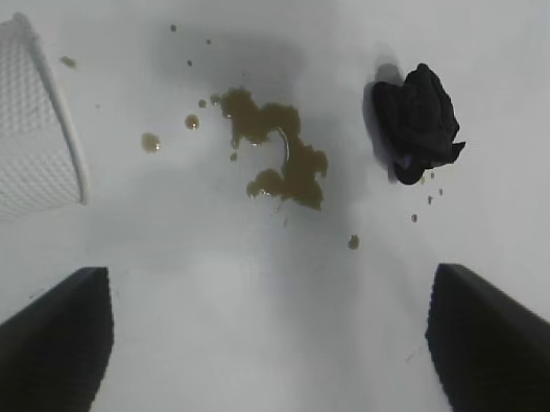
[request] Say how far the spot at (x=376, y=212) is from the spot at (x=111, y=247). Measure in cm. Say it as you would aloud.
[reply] Twenty-two centimetres
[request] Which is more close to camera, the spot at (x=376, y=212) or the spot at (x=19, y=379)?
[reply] The spot at (x=19, y=379)
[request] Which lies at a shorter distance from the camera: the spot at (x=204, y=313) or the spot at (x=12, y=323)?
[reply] The spot at (x=12, y=323)
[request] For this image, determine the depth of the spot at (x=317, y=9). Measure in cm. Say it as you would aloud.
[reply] Forty centimetres
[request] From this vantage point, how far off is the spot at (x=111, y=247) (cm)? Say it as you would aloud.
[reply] Thirty-three centimetres
